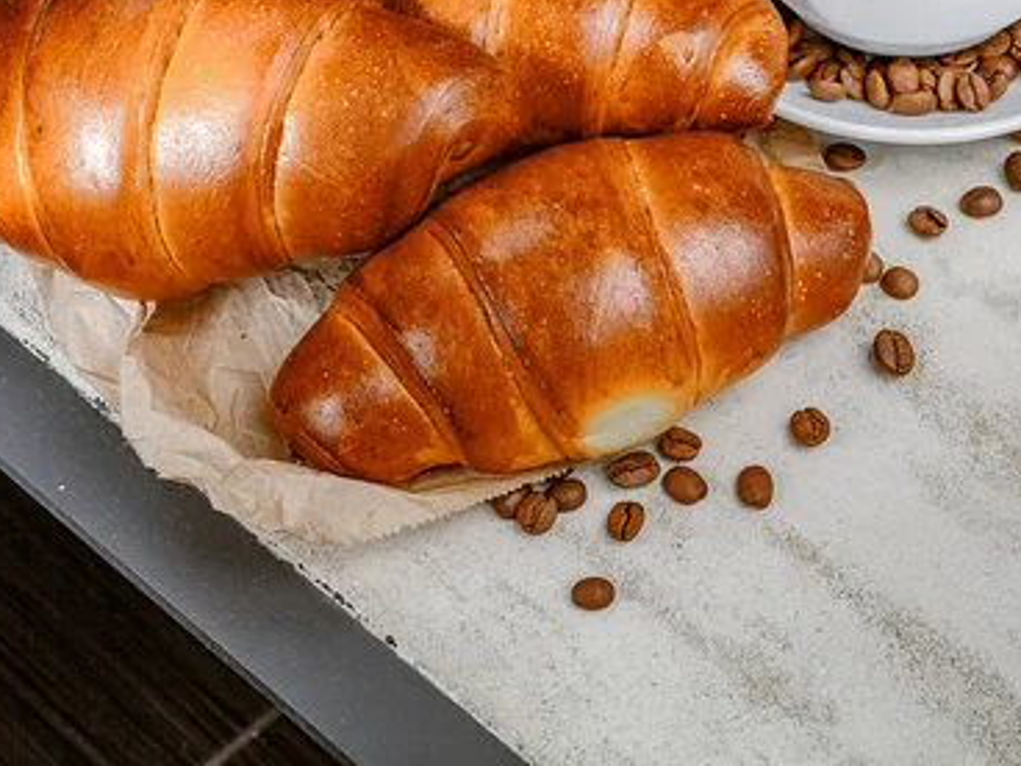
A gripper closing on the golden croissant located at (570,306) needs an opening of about 2.9 inches.
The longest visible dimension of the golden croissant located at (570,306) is 6.0 inches.
